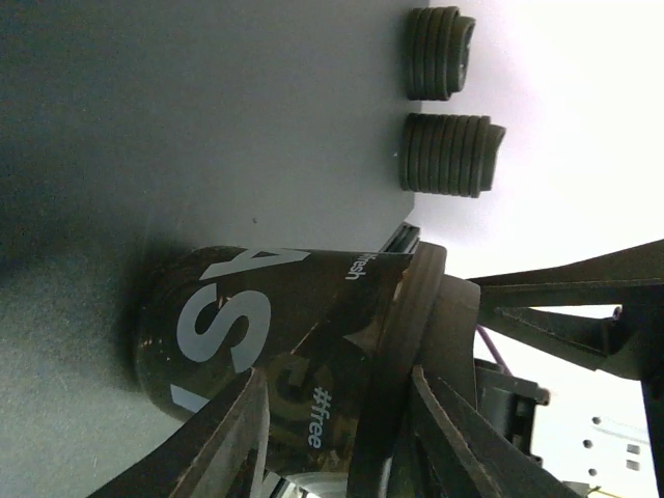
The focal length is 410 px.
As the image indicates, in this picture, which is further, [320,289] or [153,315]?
[153,315]

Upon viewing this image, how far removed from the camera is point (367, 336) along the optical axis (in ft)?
0.314

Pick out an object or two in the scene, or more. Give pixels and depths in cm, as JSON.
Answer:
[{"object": "small white lettered paper cup", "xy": [223, 322], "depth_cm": 11.7}]

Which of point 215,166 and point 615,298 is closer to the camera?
point 615,298

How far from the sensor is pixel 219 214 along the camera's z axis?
174mm

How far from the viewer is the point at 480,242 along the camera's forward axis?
0.604 meters

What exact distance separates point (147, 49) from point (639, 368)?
20.3cm

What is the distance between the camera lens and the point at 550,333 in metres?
0.149

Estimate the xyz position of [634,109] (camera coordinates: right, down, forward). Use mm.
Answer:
(353, -167, 473)

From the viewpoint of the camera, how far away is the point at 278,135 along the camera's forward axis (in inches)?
8.17

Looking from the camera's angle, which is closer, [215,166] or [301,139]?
[215,166]

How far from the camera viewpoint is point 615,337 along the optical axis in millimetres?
149

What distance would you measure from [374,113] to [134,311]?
0.871ft

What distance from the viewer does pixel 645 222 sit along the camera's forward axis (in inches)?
20.16

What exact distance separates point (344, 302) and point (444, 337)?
0.026m

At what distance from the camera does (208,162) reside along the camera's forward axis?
16.1 centimetres

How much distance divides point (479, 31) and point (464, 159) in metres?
0.198

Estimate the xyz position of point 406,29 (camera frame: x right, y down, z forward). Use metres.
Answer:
(0.071, -0.214, 0.391)
